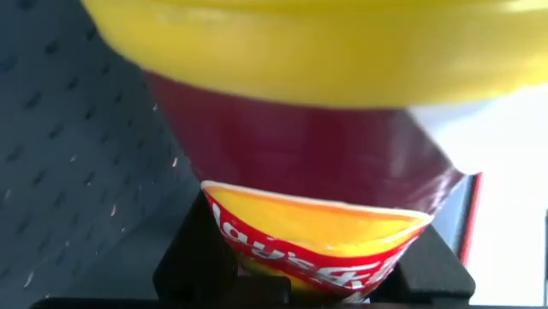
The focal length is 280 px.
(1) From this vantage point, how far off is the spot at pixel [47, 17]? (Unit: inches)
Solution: It's 6.3in away.
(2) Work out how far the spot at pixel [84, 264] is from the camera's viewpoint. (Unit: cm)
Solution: Depth: 24.7cm.
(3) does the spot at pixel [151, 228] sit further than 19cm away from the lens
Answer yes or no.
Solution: Yes
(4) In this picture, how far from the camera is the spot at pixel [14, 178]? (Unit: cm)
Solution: I'd estimate 17.3cm.
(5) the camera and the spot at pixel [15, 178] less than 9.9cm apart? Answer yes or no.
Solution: No
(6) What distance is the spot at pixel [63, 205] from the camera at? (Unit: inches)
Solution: It's 8.3in away.
